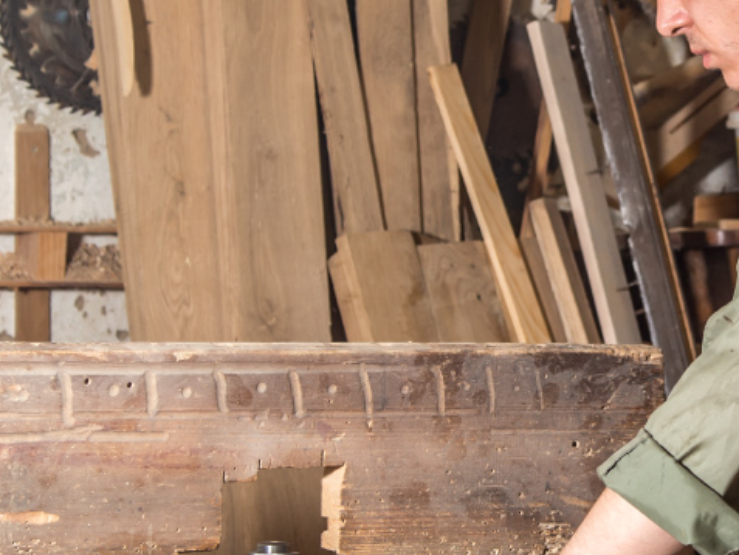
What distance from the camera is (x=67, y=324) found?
2.86 m

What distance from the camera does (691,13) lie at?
5.48 ft

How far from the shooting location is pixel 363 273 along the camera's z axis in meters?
2.62

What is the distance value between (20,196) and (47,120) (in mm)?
150

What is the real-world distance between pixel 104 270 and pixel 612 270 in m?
0.92

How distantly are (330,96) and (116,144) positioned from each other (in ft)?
1.26

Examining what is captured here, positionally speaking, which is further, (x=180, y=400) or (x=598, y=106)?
(x=598, y=106)

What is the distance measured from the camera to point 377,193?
2750mm

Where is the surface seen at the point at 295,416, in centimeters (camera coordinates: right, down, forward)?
(-9, 16, 182)

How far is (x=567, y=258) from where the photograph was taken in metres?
2.81

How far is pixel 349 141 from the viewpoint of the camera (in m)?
2.75

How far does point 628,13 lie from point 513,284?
0.78 metres

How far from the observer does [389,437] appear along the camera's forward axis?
1854 millimetres

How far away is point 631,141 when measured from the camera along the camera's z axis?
277cm

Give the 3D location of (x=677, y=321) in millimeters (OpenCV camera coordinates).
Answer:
(533, 78, 2706)

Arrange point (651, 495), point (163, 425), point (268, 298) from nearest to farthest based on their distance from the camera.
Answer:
point (651, 495), point (163, 425), point (268, 298)

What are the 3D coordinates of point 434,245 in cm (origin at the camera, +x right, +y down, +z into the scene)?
(11, -5, 273)

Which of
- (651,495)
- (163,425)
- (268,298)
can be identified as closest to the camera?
(651,495)

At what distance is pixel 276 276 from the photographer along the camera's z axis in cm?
263

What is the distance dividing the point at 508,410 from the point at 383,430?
0.17 meters

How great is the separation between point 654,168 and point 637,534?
5.82 ft

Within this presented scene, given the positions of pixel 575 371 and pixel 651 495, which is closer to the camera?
pixel 651 495

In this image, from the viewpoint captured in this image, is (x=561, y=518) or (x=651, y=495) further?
(x=561, y=518)
